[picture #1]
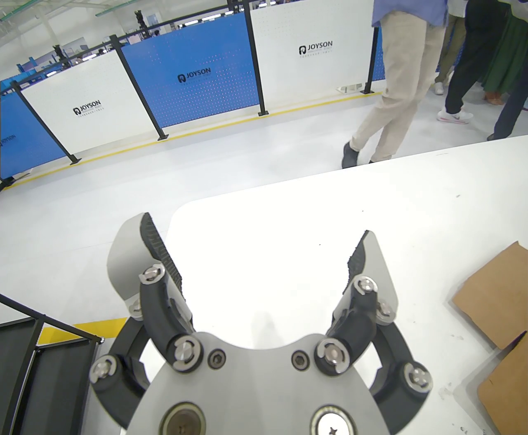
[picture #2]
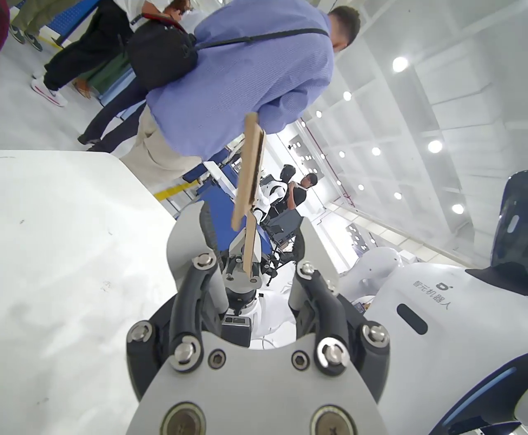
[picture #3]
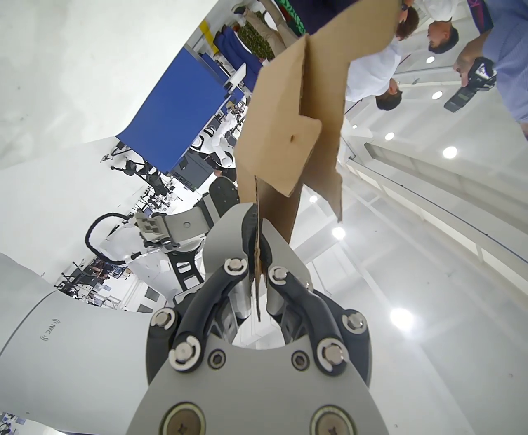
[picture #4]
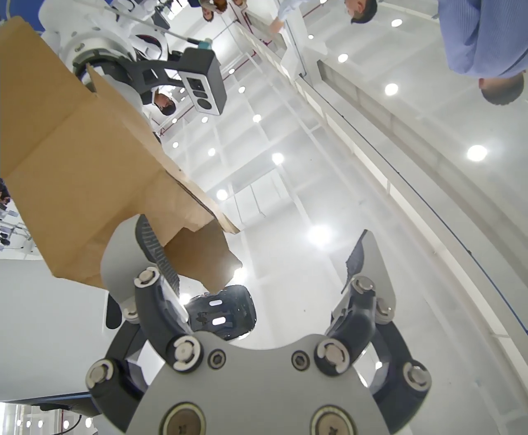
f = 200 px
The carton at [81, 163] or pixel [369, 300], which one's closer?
pixel [369, 300]

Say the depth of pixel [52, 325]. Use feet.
0.9 feet

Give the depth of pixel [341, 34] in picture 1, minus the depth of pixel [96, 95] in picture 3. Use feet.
5.5 feet

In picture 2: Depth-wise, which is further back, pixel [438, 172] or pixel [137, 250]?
pixel [438, 172]

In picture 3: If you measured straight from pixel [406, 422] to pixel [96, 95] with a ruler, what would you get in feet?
16.5 feet

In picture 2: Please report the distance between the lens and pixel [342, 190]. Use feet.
24.8 feet

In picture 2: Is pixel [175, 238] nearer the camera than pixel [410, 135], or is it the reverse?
pixel [175, 238]

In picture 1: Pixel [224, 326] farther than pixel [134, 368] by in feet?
0.6 feet

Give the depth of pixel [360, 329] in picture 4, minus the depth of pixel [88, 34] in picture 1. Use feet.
-7.7 feet

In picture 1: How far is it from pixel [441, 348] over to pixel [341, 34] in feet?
9.6 feet

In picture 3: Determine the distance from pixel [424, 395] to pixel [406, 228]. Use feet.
10.5 feet

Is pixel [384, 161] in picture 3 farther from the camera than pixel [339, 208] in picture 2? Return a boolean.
false

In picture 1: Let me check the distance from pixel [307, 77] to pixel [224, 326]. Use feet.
9.3 feet

